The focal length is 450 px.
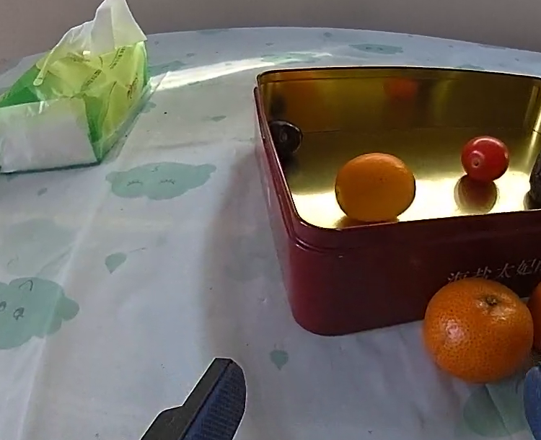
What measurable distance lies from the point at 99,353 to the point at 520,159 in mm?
296

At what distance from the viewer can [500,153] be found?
245 mm

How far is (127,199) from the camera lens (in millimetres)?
258

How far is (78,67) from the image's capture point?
0.295 meters

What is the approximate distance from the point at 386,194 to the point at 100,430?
168 mm

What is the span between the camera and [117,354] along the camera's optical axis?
0.168 m

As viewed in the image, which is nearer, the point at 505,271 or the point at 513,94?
the point at 505,271

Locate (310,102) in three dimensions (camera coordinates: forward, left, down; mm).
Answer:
(299, -25, -81)

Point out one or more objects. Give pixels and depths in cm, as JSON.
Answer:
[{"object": "worktop", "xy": [21, 407], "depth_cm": 14.7}, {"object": "red toffee tin", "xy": [418, 278], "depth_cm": 15.8}, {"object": "small red tomato", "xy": [484, 159], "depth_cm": 24.7}, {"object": "green tissue pack", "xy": [71, 112], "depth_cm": 27.3}, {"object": "orange", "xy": [376, 185], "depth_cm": 21.4}]

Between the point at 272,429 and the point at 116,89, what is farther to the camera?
the point at 116,89

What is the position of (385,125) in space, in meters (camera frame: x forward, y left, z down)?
(0.318, -0.083, -0.071)

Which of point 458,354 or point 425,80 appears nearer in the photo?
point 458,354

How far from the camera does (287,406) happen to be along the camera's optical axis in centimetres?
14.7

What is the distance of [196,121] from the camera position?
1.118 ft

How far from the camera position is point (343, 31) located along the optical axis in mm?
580

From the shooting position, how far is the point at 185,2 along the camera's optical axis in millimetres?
688

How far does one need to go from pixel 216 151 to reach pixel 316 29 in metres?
0.372

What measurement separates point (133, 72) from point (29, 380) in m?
0.255
